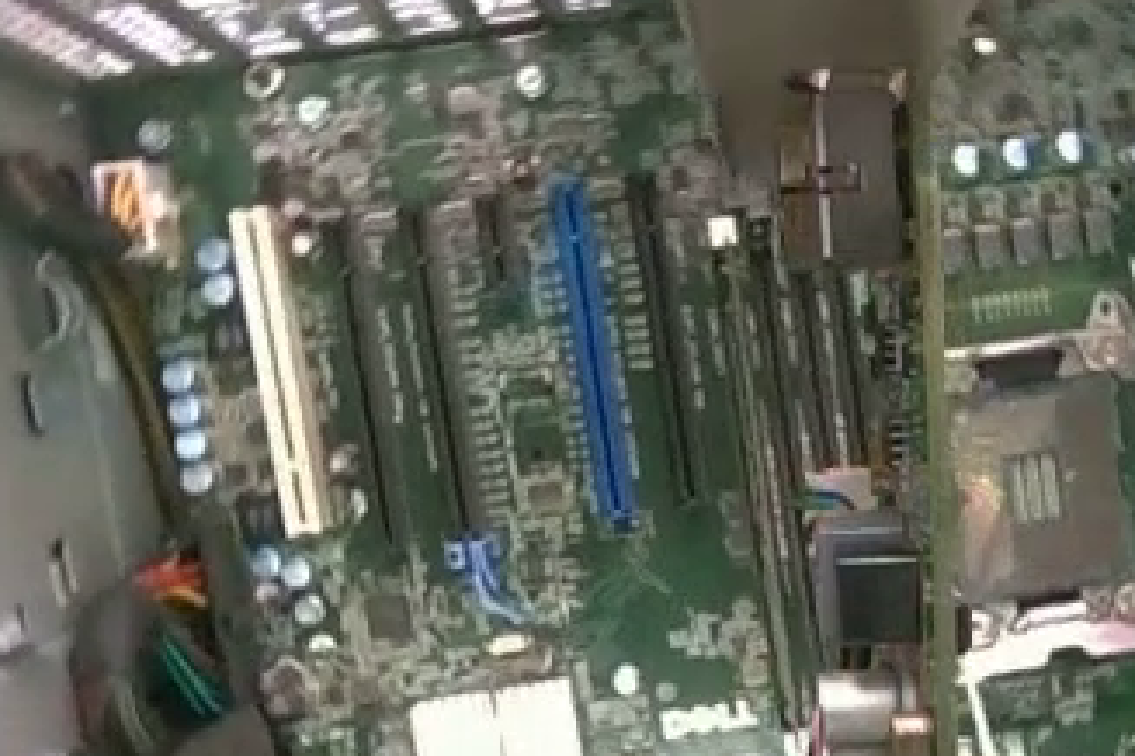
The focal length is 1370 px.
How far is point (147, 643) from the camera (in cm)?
32.3
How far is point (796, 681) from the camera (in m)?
0.383
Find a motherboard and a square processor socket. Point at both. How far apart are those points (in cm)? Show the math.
Motherboard: pixel (518, 404), depth ~ 37.3 cm
Square processor socket: pixel (1036, 449), depth ~ 38.3 cm
Difference across the image ~ 14.3 cm
Depth difference = 38.3 - 37.3 = 1.0 cm
Total distance = sqrt(difference across the image**2 + depth difference**2) = sqrt(14.3**2 + 1.0**2) = 14.3 cm
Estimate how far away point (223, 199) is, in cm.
36.4
